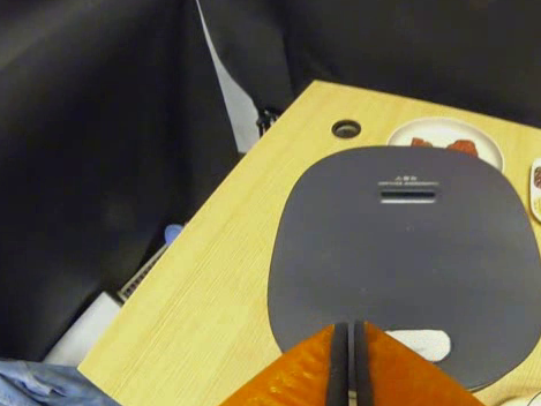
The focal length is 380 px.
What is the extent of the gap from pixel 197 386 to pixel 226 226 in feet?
0.957

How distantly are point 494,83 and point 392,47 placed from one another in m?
0.230

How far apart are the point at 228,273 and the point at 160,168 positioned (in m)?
0.709

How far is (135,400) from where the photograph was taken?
15.82 inches

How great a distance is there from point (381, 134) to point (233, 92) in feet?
2.305

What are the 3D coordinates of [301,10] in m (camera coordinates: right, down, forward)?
(0.054, -0.504, 0.748)

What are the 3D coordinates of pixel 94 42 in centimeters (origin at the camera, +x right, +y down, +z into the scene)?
(-42.5, -39.4, 70.2)

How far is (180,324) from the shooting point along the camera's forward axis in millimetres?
477

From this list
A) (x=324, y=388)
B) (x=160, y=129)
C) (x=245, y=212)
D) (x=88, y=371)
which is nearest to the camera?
(x=324, y=388)

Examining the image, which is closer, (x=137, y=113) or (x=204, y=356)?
(x=204, y=356)

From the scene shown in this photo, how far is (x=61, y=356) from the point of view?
89.8 centimetres

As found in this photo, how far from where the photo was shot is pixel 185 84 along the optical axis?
3.515ft

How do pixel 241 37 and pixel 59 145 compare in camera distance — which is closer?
pixel 59 145

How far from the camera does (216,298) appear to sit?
503mm

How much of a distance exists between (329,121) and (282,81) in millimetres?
452

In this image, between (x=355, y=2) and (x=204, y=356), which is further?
(x=355, y=2)

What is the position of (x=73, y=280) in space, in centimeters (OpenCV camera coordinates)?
(-57.1, 25.8, 92.8)

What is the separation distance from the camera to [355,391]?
102 mm

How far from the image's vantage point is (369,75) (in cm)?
77.6

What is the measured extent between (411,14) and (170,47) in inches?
26.23

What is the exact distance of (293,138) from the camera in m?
0.719

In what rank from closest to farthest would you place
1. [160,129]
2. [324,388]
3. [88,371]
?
[324,388] < [88,371] < [160,129]

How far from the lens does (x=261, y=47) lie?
1.010m
